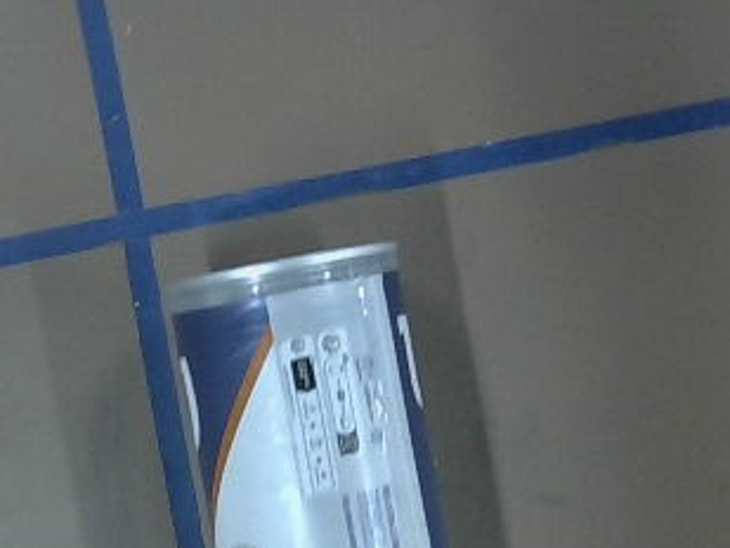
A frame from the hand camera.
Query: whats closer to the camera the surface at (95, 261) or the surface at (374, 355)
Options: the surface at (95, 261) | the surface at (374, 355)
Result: the surface at (374, 355)
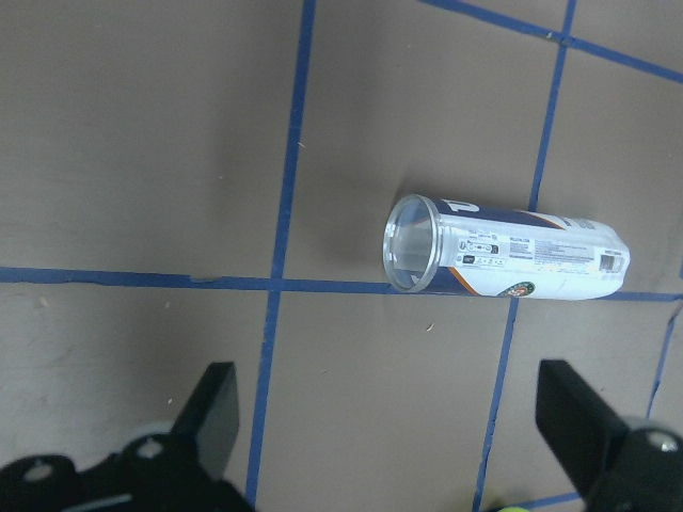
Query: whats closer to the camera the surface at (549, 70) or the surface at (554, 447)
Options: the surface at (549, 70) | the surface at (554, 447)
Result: the surface at (554, 447)
